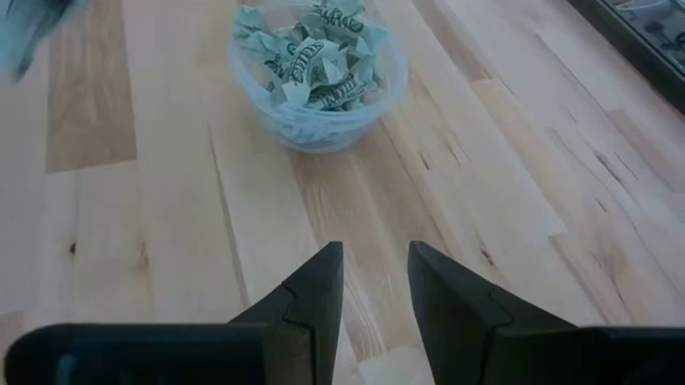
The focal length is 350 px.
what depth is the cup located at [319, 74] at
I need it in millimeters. 188 millimeters
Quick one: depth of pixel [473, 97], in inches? 11.7 inches
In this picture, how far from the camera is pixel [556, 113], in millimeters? 310 millimeters
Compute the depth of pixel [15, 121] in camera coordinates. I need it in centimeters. 20.3 centimeters
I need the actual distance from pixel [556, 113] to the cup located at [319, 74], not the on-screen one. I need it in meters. 0.238 meters
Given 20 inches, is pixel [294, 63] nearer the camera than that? yes
